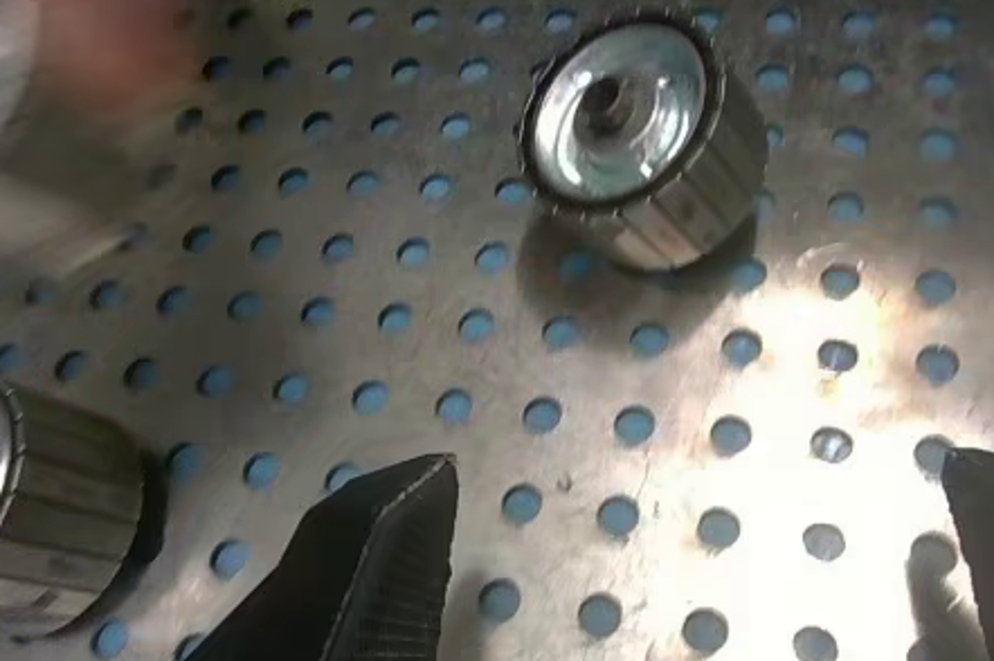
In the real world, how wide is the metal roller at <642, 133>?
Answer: 1.3 in
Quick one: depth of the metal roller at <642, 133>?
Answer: 5.3 in
